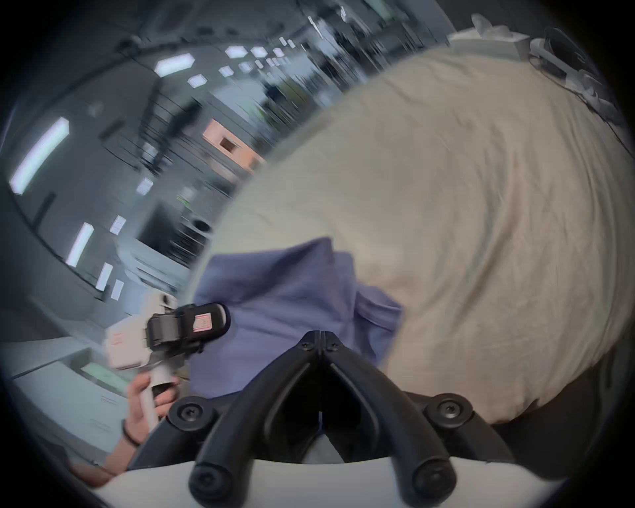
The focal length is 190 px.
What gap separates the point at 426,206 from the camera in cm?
18.8

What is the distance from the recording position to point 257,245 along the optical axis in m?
0.460

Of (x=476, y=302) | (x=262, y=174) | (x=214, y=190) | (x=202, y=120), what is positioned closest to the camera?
(x=476, y=302)

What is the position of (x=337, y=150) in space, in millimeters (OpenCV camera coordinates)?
(49, -252, 413)

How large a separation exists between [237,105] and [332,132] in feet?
23.310

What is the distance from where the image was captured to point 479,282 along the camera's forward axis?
0.391 ft

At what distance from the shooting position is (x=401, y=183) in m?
0.230

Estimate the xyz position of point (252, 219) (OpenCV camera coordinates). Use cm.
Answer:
(-21.6, -11.6, 59.8)

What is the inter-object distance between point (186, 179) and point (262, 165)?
7.419m

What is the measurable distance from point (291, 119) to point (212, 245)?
552.9 centimetres

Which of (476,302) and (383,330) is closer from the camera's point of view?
(476,302)

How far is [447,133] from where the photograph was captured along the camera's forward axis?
0.205m

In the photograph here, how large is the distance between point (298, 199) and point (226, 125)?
7.755 meters

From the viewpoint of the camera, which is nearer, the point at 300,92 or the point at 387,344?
the point at 387,344

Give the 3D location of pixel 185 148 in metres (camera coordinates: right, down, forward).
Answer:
(-5.397, -4.311, 5.622)

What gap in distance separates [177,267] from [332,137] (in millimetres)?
7160

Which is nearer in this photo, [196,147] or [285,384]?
[285,384]

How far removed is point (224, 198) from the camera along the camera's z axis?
2.701 m

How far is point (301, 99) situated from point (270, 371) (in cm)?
692.6

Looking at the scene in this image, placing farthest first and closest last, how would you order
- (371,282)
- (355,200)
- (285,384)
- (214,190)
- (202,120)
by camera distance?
(202,120)
(214,190)
(355,200)
(371,282)
(285,384)

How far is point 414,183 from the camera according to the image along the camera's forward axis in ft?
0.702

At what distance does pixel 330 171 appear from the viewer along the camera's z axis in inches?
15.00

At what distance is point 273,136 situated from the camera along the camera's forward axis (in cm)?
570.8
